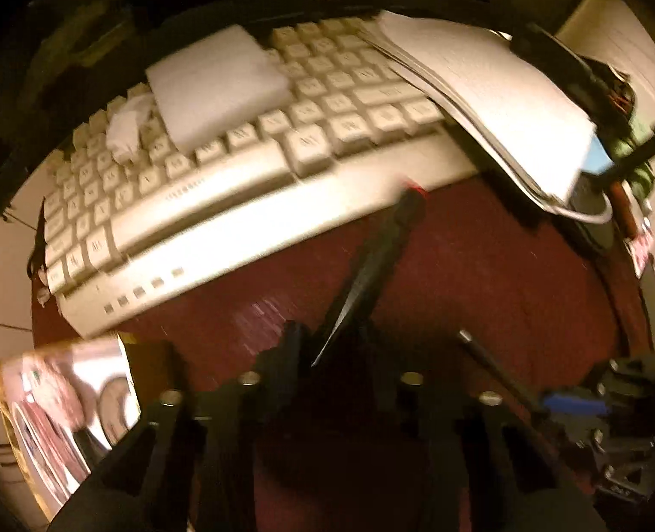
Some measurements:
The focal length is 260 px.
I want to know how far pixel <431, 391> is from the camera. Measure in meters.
0.069m

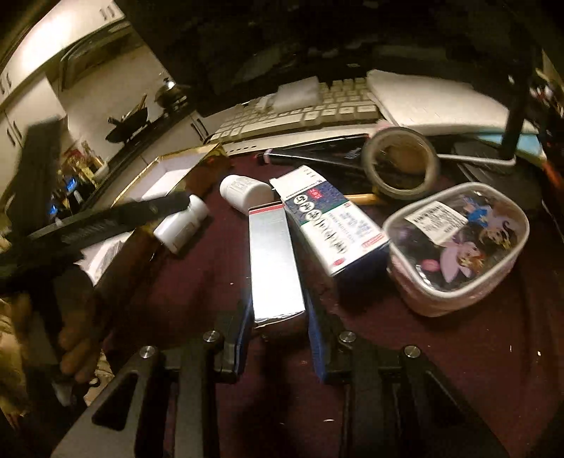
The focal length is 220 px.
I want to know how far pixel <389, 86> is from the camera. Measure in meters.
0.195m

